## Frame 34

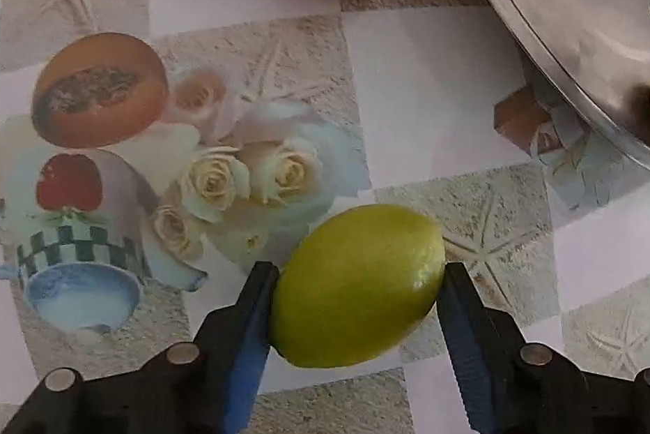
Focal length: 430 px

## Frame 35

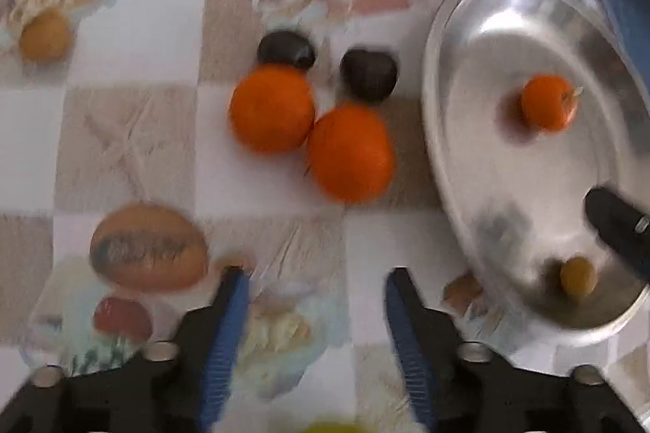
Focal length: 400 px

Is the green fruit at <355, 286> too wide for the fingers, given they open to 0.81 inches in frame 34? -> Yep.
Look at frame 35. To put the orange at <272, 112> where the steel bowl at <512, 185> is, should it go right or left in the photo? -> right
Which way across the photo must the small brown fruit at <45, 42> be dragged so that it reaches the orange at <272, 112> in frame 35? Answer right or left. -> right
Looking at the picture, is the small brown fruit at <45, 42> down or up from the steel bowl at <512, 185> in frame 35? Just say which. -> up
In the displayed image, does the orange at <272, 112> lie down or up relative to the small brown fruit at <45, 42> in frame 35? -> down
